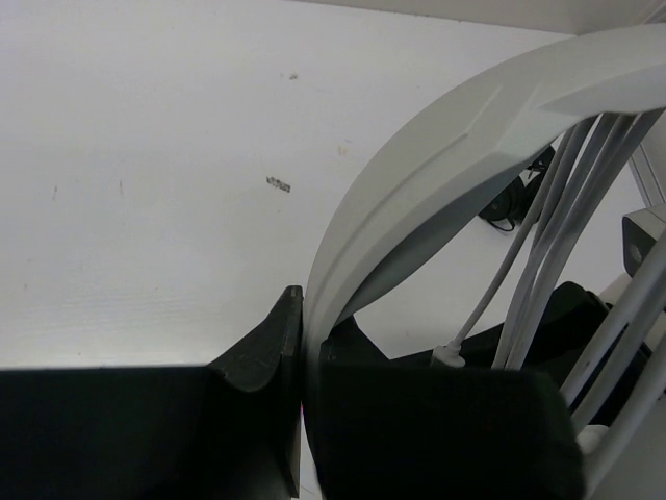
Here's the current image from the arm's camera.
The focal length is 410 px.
Operator: Which is the closer of the two, the spot at pixel (418, 126) or the spot at pixel (68, 474)?
Robot: The spot at pixel (68, 474).
Operator: Nearer to camera: the spot at pixel (8, 195), or the spot at pixel (235, 84)?
Robot: The spot at pixel (8, 195).
Operator: For this image, determine the depth of the spot at pixel (124, 145). [centimeters] Round it.
Robot: 46cm.
Operator: what is distance of the spot at pixel (659, 140) to the camera
[centimeters] Round it.
Robot: 69cm.
Operator: Checking: how far is the spot at pixel (235, 84) from the spot at pixel (418, 126), in centimeters? Round it.
Robot: 50cm.
Operator: Along the viewing direction, how far away is the spot at pixel (561, 315), in centimeters? Round it.
Robot: 23cm.
Operator: Kindly provide the distance between the spot at pixel (8, 195) and the spot at pixel (68, 474). [centimeters] Round it.
Robot: 51cm.
